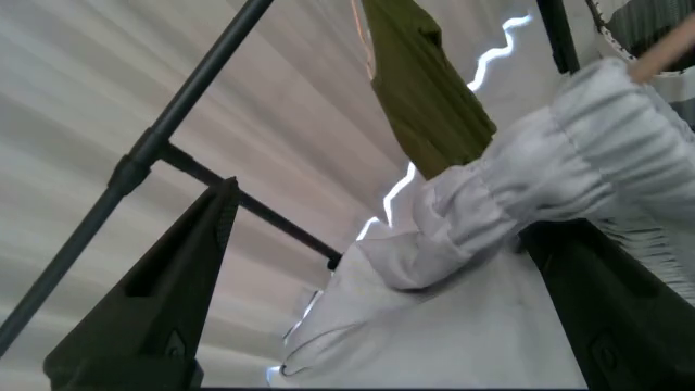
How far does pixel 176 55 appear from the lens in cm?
98.6

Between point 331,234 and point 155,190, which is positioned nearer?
point 155,190

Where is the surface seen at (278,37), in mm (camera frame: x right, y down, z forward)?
(-211, -508, 1121)

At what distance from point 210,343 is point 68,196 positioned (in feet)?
2.36

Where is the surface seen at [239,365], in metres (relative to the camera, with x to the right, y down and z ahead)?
(-0.434, 0.701, 1.444)

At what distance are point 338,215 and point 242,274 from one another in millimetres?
476

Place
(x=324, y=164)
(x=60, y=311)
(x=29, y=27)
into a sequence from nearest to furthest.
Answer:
(x=29, y=27), (x=60, y=311), (x=324, y=164)

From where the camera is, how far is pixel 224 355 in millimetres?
1375

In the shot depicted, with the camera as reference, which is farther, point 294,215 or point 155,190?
point 294,215

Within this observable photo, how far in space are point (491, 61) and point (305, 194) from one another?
1.14m

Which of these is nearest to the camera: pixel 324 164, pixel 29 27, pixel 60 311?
pixel 29 27

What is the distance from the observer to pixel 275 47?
3.694ft

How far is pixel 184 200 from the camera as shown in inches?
44.95

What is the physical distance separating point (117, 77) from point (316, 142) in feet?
2.14

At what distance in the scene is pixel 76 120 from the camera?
913 millimetres

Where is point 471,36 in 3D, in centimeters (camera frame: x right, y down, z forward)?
(58.0, -72.8, 159.2)

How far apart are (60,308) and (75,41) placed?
0.76 m

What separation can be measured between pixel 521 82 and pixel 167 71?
1.44 meters

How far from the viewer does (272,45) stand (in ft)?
3.68

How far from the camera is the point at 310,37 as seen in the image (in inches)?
46.21

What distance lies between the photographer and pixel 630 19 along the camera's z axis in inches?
43.31

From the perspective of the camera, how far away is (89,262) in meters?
1.04

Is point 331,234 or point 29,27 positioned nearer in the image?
point 29,27
